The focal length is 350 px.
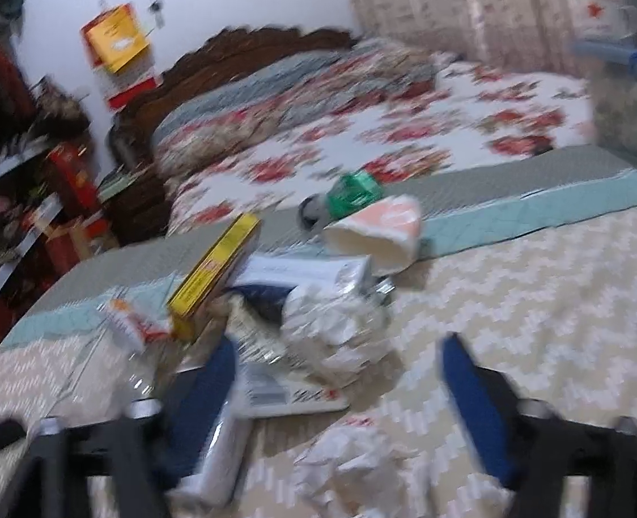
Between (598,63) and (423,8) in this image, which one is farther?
(423,8)

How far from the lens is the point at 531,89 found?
3.166 feet

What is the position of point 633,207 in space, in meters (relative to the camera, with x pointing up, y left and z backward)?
(0.061, -0.376, -0.287)

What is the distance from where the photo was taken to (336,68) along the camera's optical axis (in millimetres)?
1737

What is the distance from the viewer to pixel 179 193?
1.157 metres

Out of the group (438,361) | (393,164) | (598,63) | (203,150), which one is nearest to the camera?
(438,361)

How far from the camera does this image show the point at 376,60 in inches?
58.87

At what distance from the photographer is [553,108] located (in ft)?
2.659

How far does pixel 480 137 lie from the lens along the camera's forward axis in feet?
2.463

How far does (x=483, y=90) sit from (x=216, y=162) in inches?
43.41

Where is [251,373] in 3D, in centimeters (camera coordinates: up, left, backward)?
(-7.2, 4.3, -21.2)

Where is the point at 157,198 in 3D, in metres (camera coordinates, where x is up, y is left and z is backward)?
(0.328, 0.890, -1.759)

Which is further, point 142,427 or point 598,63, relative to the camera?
point 598,63

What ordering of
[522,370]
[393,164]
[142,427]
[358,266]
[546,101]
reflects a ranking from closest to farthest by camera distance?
[142,427] → [522,370] → [358,266] → [393,164] → [546,101]

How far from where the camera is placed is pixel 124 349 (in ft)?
1.077

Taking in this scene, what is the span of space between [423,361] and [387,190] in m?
0.326

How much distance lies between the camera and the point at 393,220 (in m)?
0.320

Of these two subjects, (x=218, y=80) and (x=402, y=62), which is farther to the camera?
(x=218, y=80)

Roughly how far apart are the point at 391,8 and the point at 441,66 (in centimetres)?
71.6

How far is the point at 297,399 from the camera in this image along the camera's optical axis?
0.676 feet

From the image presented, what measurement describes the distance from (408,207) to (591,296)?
193mm

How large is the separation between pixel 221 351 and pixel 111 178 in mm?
2146

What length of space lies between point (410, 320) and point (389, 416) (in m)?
0.088
